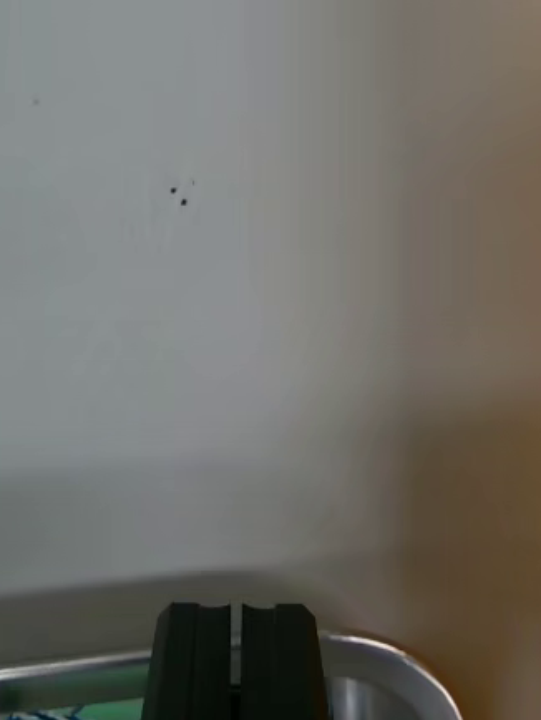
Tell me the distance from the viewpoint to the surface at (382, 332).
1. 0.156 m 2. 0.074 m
1
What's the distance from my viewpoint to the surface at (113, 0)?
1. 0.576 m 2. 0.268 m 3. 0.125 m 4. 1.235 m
3
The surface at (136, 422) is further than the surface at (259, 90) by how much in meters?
0.024 m
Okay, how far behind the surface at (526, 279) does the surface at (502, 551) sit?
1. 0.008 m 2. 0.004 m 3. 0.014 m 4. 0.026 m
4
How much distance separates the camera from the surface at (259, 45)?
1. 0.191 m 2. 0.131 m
2
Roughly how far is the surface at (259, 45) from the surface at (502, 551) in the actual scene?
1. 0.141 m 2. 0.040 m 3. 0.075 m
1
